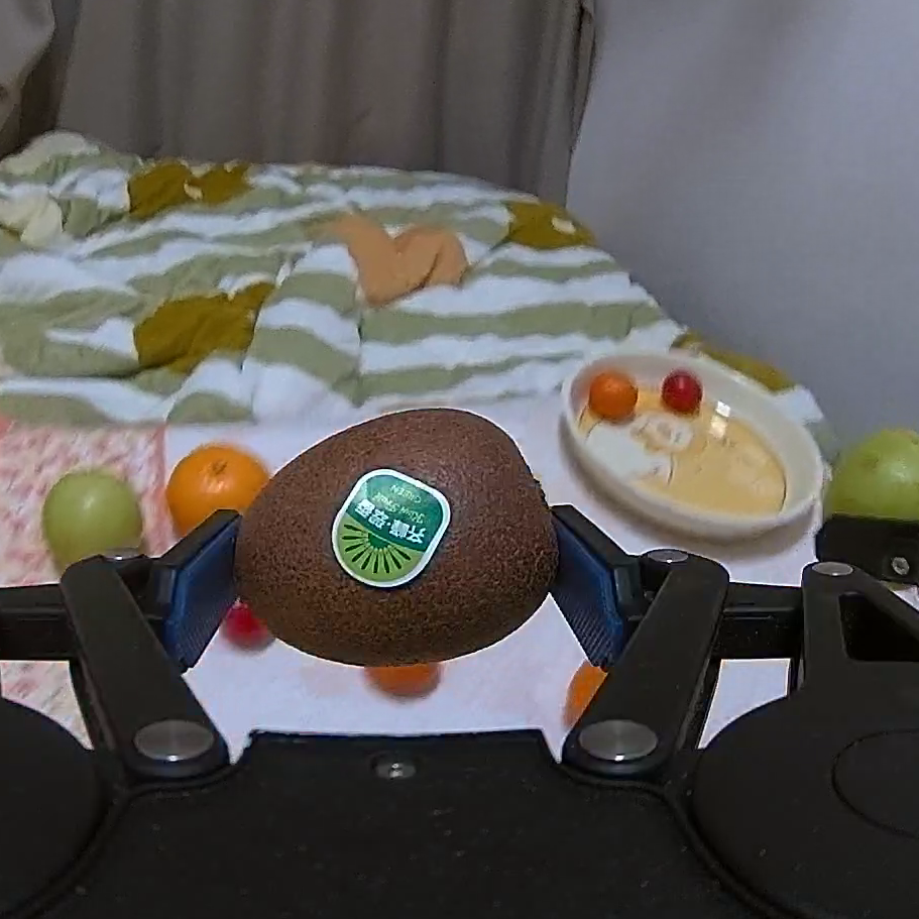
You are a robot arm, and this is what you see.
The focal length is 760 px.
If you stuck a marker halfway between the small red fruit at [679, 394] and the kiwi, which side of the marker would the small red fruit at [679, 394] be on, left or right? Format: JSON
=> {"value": "right"}
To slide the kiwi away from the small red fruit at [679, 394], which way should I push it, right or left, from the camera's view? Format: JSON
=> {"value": "left"}
